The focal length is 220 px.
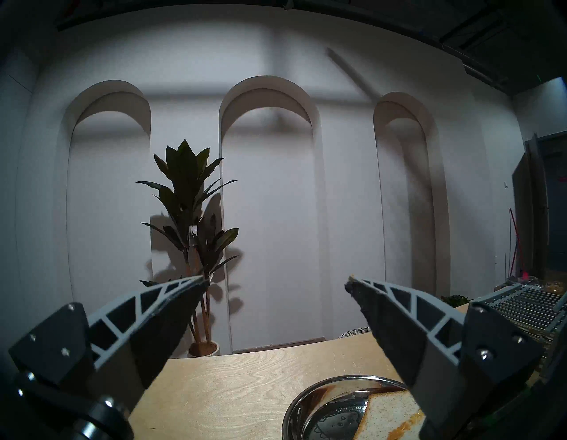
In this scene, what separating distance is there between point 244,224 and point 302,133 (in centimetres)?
93.8

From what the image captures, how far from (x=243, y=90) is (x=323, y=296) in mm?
1848

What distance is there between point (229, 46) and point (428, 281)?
2.86 meters

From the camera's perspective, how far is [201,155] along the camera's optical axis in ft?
3.95

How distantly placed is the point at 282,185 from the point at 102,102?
5.577 feet

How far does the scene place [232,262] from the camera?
171.0 centimetres

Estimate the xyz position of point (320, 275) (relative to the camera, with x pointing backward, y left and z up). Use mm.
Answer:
(-1828, -348, -493)

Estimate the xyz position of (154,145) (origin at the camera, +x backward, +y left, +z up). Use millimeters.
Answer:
(-1431, 880, 513)

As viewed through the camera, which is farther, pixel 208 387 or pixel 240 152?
pixel 240 152

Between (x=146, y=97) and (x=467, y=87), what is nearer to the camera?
(x=146, y=97)

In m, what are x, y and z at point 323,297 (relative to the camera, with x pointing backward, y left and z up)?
(-1.771, -0.371, -0.663)

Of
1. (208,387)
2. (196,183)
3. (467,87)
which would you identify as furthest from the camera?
(467,87)

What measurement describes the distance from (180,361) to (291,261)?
1.42 metres

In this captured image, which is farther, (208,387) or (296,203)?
(296,203)

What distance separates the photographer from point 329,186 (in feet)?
5.48

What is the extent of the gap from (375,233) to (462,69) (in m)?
2.57

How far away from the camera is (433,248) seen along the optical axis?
2.08 meters

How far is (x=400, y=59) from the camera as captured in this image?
1.91 meters

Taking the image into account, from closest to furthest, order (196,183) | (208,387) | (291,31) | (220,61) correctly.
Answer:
(208,387)
(196,183)
(220,61)
(291,31)

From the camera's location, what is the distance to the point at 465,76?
212.7 centimetres

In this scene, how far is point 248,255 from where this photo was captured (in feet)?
5.69

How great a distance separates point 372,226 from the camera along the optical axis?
67.94 inches

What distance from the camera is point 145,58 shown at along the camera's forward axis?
1432 millimetres
